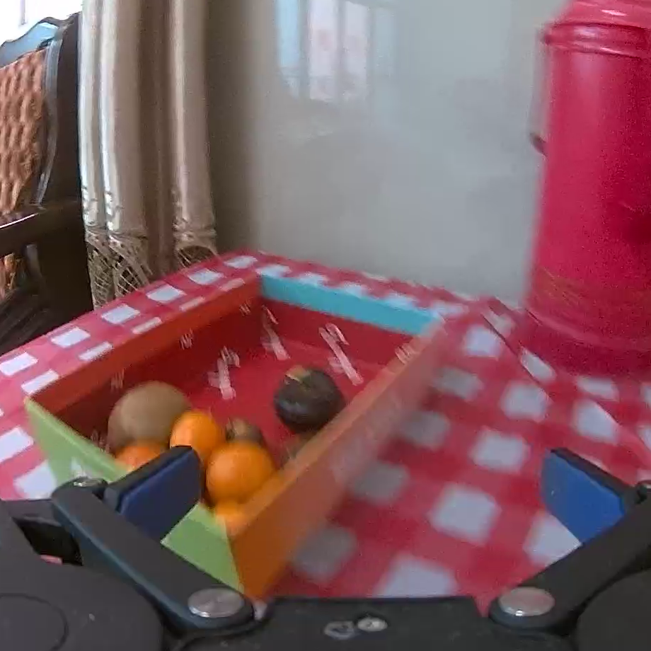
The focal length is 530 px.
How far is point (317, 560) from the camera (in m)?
0.244
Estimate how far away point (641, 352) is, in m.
0.392
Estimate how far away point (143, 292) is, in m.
0.544
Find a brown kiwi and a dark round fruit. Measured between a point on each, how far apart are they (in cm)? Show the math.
Brown kiwi: pixel (143, 410), depth ≈ 28.1 cm
Dark round fruit: pixel (309, 400), depth ≈ 32.5 cm
Gap across the image ≈ 9.3 cm
Depth gap = 32.5 - 28.1 = 4.4 cm
Distance = √(gap across the image² + depth gap²) = √(9.3² + 4.4²) = 10.3 cm
